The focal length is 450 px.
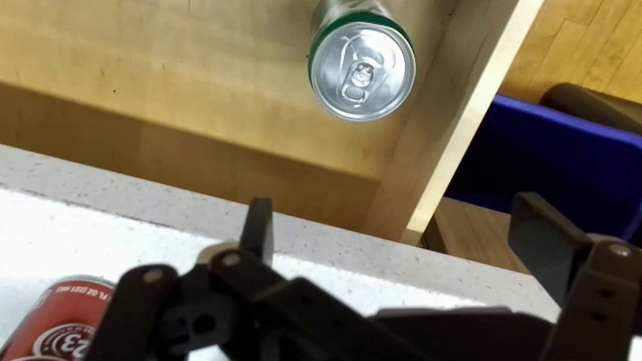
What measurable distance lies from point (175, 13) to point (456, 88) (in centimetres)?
20.0

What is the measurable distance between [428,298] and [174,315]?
0.162 metres

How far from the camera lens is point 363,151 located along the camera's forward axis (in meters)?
0.362

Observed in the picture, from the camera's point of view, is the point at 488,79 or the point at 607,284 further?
the point at 488,79

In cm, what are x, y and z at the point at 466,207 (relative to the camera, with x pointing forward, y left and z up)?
(37.3, -12.1, -2.2)

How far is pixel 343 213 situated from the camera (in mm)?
391

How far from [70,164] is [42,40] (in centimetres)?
15.4

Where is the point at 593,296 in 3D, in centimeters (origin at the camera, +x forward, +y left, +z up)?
(9.5, -5.7, -2.4)

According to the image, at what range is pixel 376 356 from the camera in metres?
0.076

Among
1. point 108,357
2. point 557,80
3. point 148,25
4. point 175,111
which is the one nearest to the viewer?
point 108,357

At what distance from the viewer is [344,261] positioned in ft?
0.761

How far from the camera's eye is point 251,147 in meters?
0.363

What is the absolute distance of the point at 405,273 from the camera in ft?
0.779

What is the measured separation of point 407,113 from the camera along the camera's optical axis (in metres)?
0.343

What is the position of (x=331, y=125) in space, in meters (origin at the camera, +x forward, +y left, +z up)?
(0.352, -0.008, 0.043)

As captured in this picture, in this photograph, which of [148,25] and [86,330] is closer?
[86,330]

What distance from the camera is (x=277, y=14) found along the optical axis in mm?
309

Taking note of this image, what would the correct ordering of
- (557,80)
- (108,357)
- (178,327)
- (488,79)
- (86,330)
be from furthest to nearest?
1. (557,80)
2. (488,79)
3. (86,330)
4. (178,327)
5. (108,357)

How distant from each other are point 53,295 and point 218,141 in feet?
0.567

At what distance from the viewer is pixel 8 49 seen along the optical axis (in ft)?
1.071

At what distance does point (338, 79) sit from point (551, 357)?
0.171 m

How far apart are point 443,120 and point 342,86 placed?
0.261ft

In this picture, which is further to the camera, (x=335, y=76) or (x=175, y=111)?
(x=175, y=111)
